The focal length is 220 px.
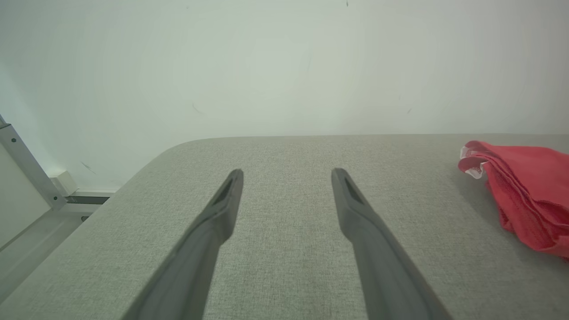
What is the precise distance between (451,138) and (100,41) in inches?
33.65

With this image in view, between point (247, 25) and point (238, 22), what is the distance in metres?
0.02

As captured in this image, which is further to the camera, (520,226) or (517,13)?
(517,13)

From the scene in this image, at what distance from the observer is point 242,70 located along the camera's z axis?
549 mm

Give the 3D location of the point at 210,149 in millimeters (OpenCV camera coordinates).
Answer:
(-148, -39, 428)

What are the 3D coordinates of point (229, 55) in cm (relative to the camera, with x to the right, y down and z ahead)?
(-13.9, -28.3, 53.4)

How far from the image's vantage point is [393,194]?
0.26 metres

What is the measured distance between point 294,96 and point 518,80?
0.57 m

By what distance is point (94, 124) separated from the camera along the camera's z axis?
654mm

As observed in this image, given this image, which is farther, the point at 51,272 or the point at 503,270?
the point at 51,272

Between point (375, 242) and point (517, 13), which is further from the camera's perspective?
point (517, 13)

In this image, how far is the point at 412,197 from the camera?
10.13 inches

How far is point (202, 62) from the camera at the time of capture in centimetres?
54.5

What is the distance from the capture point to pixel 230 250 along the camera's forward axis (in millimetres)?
217

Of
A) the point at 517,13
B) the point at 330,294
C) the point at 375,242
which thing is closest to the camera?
the point at 375,242

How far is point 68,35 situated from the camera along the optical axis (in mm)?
530

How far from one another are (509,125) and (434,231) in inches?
24.08

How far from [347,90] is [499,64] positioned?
370mm

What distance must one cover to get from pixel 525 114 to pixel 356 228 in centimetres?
79.9

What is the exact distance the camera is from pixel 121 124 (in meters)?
0.65

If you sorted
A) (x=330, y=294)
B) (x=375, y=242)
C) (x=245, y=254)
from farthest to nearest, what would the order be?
(x=245, y=254) → (x=330, y=294) → (x=375, y=242)

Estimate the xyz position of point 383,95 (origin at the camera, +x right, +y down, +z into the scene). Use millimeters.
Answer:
(256, -189, 555)

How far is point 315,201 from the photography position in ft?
0.86
